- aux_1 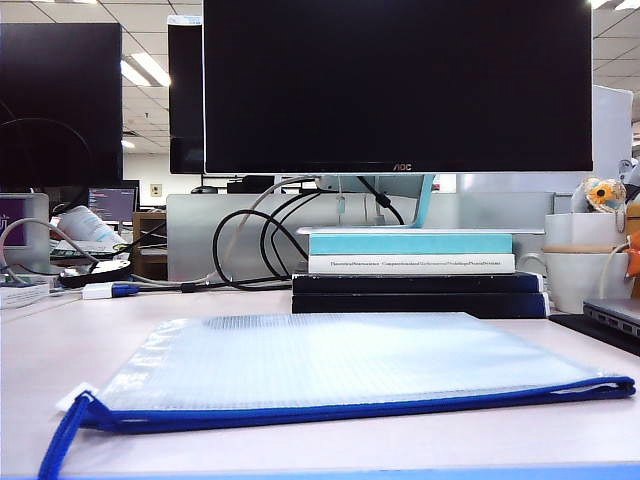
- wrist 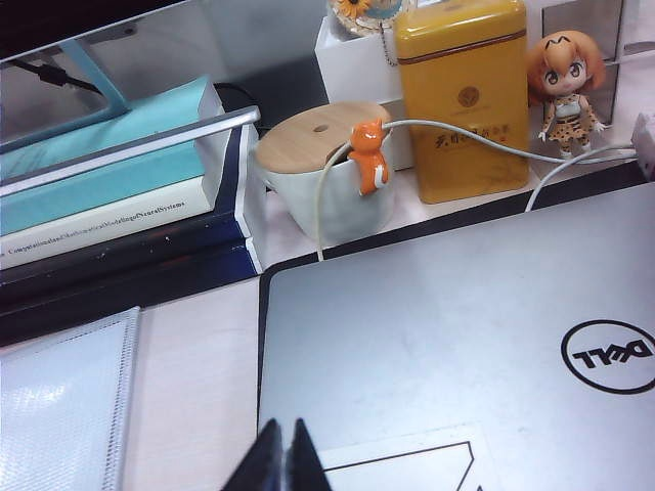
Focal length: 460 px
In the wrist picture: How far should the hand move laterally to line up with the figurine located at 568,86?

right 169 mm

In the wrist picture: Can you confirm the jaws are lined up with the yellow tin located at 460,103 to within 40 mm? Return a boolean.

false

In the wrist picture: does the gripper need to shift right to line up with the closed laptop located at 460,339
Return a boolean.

true

